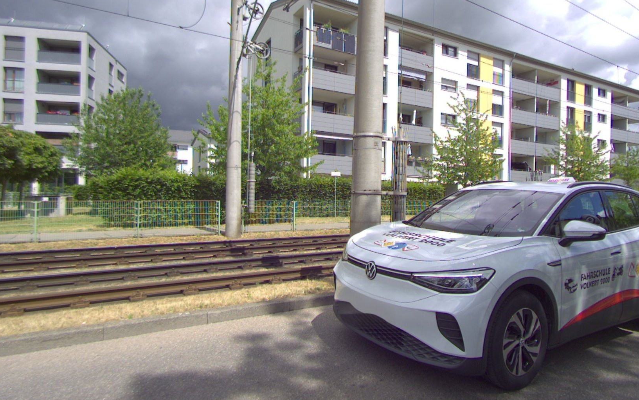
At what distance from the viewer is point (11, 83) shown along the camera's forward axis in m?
35.3

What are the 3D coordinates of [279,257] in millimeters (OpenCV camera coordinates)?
(-901, 1242, 8614)

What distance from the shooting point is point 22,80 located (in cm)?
3514

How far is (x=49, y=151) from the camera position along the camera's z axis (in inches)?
796

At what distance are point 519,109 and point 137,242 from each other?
119 feet

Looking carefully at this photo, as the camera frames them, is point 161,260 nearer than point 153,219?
Yes

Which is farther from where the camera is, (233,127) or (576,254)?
(233,127)

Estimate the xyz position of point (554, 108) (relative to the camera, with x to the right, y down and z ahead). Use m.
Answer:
(23.95, -8.97, 39.25)

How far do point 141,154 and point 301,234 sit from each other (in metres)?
13.5

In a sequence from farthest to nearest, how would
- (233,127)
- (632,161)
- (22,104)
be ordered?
(632,161) → (22,104) → (233,127)

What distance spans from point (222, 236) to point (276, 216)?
491cm

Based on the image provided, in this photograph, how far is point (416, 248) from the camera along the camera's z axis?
125 inches

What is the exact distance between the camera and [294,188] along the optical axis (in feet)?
56.1

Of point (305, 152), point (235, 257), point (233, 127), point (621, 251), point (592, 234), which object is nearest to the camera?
point (592, 234)

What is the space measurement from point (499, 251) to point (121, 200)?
13.7 meters

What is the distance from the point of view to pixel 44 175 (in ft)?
65.0

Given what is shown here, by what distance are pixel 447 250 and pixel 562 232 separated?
119cm

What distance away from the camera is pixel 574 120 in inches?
1597

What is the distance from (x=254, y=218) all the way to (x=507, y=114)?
28707 millimetres

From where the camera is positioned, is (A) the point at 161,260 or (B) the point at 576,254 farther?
(A) the point at 161,260

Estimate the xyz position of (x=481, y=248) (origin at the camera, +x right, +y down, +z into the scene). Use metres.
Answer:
(1.23, 0.35, 2.95)

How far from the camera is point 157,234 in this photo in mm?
11818

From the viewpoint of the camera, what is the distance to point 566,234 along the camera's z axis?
3.31 meters
